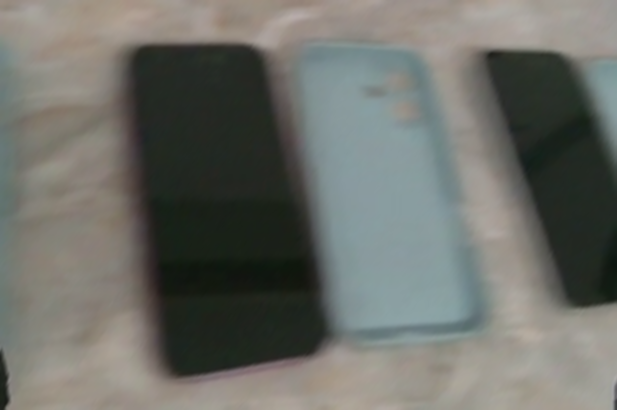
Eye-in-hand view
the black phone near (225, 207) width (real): 67 mm
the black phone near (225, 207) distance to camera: 267 mm
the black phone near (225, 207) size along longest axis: 143 mm
